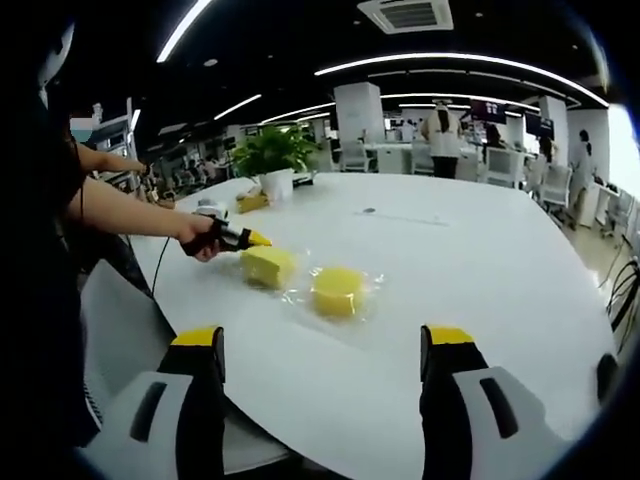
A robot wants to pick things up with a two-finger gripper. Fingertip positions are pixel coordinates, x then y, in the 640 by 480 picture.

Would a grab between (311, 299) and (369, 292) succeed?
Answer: Yes

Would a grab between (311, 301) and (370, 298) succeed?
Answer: Yes

